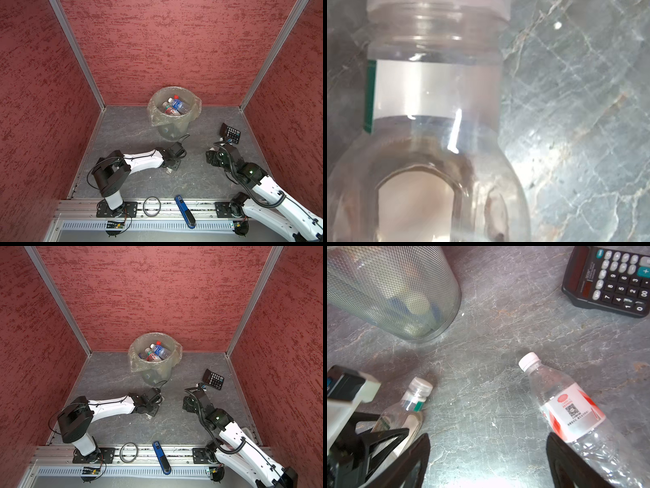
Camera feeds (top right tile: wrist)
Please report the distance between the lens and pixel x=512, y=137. About 5.3in
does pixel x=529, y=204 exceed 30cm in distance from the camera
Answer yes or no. No
